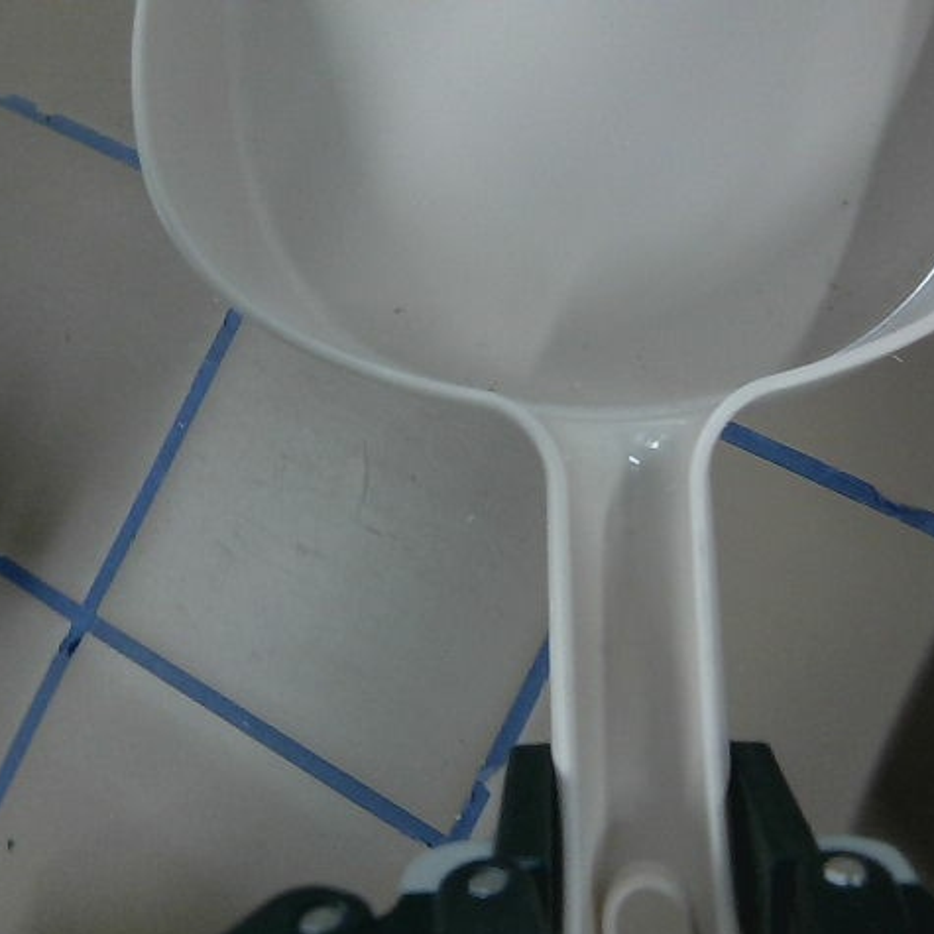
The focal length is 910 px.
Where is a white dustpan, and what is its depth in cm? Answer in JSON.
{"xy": [612, 221], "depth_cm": 24.7}
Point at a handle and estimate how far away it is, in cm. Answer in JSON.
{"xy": [634, 640], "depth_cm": 15.9}
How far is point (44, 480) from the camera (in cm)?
51.6
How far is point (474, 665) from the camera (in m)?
0.446
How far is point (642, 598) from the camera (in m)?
0.161
